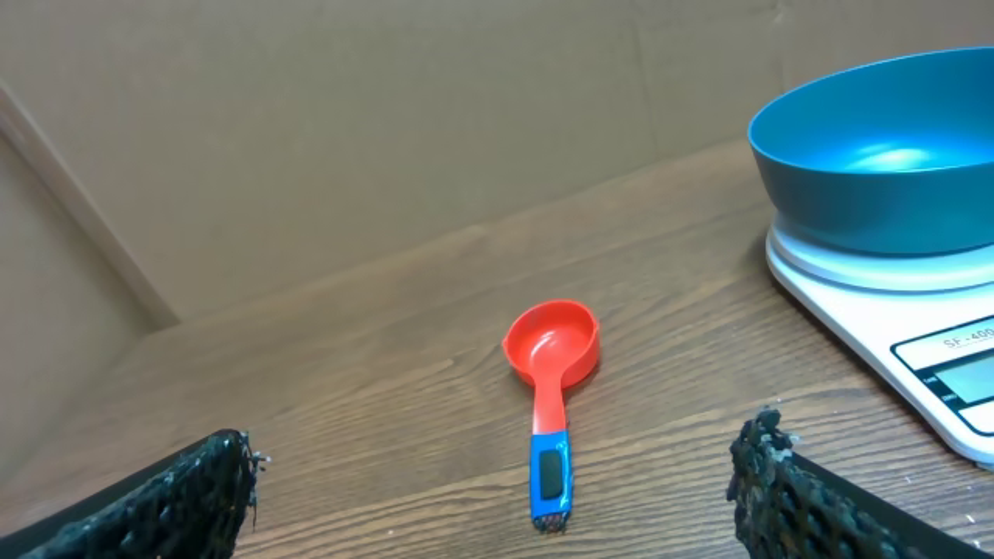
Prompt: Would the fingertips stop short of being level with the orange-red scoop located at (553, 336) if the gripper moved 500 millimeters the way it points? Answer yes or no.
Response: no

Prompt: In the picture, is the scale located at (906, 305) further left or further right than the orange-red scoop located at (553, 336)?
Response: right

